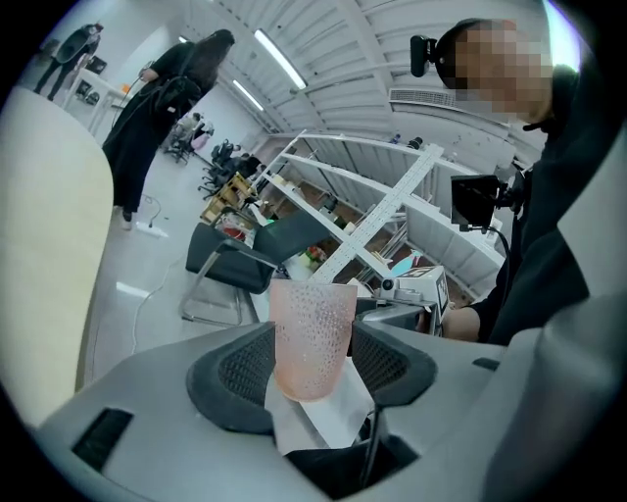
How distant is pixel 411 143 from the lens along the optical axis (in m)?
0.979

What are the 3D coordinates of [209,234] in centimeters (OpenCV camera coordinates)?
(-70.4, -8.9, 86.7)

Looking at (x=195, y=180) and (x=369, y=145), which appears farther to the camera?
(x=195, y=180)

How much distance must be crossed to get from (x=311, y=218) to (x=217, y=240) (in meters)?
0.691

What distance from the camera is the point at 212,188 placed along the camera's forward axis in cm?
255.0

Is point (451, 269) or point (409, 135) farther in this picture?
point (409, 135)

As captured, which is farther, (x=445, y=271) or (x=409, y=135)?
(x=409, y=135)

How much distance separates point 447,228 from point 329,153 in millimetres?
1925

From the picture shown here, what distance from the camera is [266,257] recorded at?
0.751m

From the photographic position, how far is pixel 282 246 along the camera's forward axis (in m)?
0.913

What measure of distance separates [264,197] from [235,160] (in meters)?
1.166

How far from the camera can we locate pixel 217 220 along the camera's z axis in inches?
38.33

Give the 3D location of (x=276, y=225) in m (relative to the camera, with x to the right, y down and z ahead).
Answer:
(-0.291, -0.171, 1.116)

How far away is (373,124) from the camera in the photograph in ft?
6.667

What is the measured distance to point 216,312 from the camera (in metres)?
0.927

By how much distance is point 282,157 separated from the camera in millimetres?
2141

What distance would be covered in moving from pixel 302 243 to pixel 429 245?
991 mm
